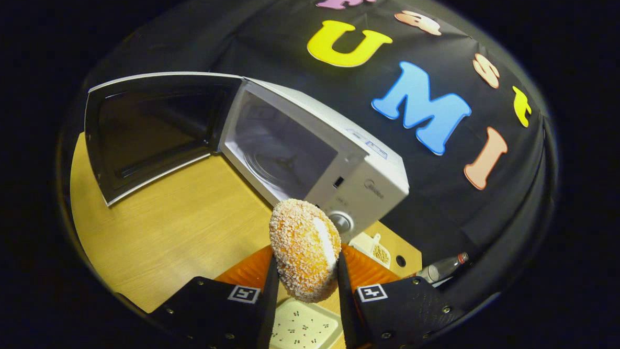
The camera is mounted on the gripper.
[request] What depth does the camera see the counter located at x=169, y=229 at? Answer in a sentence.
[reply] The estimated depth of the counter located at x=169, y=229 from the camera is 19.5 centimeters.
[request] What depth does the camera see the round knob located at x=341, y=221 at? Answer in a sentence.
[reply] The estimated depth of the round knob located at x=341, y=221 from the camera is 25.0 centimeters.
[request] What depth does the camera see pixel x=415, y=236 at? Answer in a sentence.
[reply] The estimated depth of pixel x=415, y=236 from the camera is 58.6 centimeters.
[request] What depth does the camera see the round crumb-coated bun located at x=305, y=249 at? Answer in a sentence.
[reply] The estimated depth of the round crumb-coated bun located at x=305, y=249 from the camera is 10.5 centimeters.
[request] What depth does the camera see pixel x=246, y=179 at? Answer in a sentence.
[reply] The estimated depth of pixel x=246, y=179 from the camera is 39.5 centimeters.
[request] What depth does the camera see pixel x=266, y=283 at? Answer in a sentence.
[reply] The estimated depth of pixel x=266, y=283 from the camera is 7.5 centimeters.
